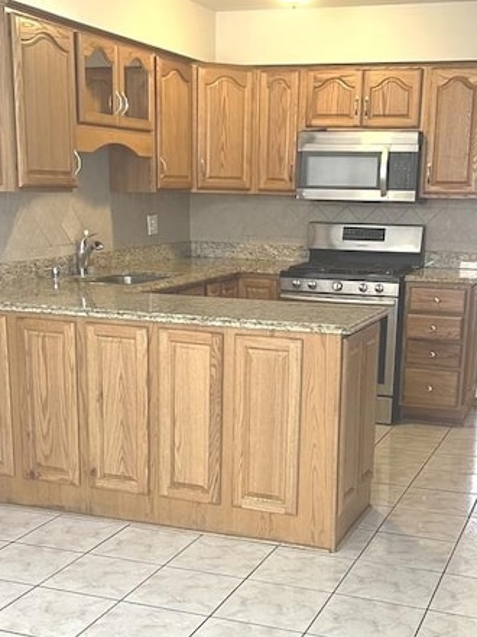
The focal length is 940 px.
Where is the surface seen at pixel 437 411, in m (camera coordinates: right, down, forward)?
(1.23, 0.58, 5.75)

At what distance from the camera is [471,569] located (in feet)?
11.4

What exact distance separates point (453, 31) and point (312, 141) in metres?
1.04

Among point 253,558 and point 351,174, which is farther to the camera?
point 351,174

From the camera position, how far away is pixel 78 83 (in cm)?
468

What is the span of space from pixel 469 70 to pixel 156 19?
186 cm

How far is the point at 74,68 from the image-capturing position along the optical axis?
4.65 meters

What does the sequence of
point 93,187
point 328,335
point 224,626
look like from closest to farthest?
point 224,626, point 328,335, point 93,187

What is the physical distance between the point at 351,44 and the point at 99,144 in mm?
2000

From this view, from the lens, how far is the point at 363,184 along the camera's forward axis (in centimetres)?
596

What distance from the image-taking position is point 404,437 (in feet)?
17.8

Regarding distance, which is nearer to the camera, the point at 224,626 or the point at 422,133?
the point at 224,626

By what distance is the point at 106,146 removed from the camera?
17.7 feet

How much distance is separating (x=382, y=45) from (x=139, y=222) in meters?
1.85

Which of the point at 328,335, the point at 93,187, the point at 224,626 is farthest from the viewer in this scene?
the point at 93,187

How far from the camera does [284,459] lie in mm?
3668

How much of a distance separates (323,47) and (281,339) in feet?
10.2

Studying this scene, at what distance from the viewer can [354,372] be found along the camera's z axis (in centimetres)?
371

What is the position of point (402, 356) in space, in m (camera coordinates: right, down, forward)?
(1.01, 0.24, 5.72)

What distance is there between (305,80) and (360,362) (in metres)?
2.84

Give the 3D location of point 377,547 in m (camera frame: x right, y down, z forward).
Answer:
(0.56, 0.92, 3.68)

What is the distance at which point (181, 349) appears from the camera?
3784 mm

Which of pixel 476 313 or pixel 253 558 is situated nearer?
pixel 253 558
